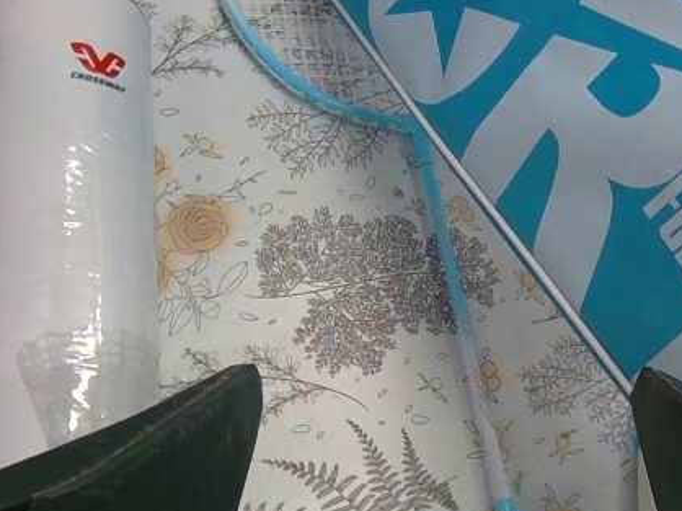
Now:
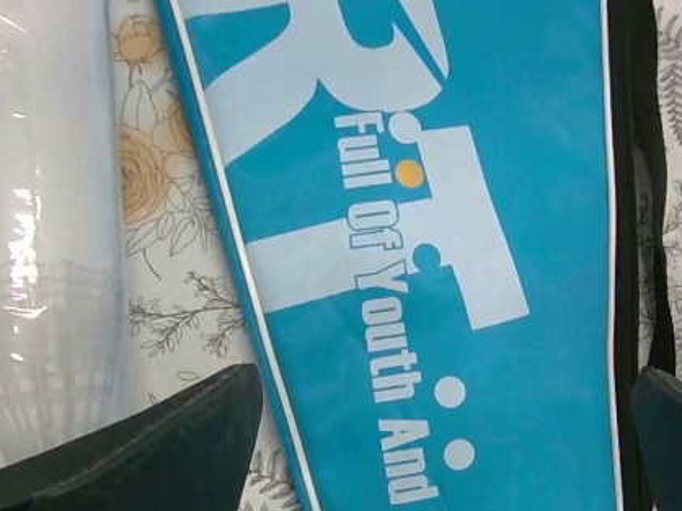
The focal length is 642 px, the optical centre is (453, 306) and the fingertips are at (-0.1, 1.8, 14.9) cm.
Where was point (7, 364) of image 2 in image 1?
[72, 410]
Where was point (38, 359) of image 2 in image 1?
[96, 407]
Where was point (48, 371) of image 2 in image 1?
[103, 416]
